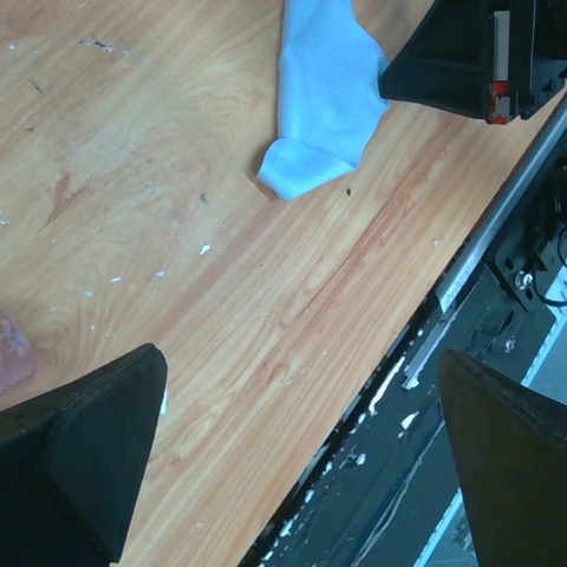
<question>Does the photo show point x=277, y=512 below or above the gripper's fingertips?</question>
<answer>below</answer>
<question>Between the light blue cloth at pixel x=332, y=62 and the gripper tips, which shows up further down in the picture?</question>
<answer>the gripper tips</answer>
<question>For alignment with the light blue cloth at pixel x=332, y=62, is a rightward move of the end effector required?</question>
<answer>yes</answer>
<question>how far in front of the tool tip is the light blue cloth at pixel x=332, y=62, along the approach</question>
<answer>~0.199 meters</answer>
